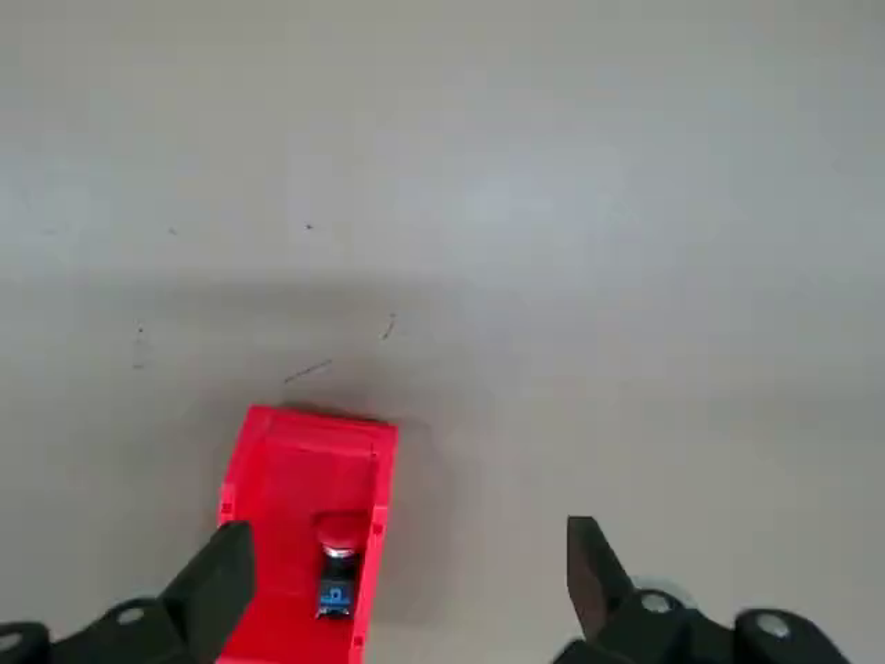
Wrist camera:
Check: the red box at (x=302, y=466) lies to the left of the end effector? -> yes
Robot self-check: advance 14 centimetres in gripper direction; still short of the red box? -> yes
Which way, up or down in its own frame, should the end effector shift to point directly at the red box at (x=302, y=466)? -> down
